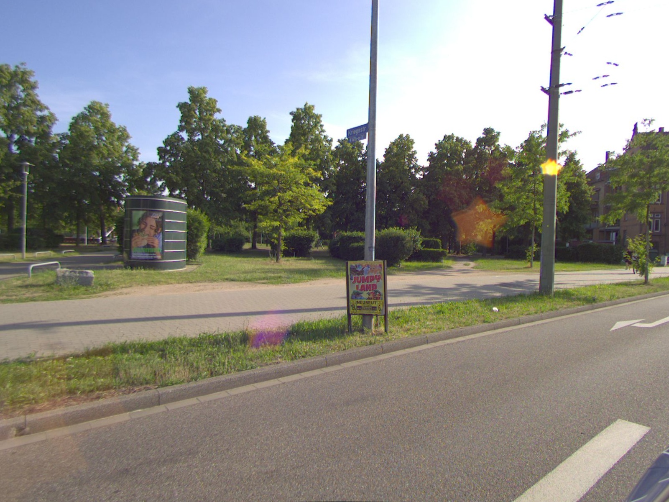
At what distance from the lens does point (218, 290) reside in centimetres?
1076

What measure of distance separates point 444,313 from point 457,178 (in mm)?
36351

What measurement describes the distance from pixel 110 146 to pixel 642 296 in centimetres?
4232

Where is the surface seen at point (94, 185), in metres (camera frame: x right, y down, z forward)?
(-19.59, -5.15, 34.30)

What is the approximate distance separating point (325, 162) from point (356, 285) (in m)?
31.2

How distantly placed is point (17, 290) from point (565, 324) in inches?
468

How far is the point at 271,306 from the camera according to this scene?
8726 millimetres

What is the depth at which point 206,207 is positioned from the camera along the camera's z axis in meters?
35.0

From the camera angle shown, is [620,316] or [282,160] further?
[282,160]

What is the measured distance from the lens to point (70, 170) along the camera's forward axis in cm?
3416

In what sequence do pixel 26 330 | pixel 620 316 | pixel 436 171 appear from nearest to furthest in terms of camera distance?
pixel 26 330 → pixel 620 316 → pixel 436 171

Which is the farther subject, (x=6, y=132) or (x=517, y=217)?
(x=6, y=132)

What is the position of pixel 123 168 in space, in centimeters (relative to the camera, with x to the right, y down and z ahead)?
(-1956, -739, 3893)

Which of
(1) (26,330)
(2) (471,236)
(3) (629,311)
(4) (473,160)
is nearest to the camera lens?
(1) (26,330)

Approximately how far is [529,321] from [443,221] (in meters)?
33.7

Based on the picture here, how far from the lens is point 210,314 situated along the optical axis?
774 centimetres

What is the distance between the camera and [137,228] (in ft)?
50.0

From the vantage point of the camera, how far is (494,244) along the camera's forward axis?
167 feet

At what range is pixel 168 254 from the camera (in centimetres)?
1582

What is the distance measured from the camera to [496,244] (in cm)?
5854

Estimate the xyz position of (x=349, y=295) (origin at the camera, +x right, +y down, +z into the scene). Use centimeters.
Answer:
(25, 73, 702)

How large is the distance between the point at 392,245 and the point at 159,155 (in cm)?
2376

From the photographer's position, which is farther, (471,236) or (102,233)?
(471,236)
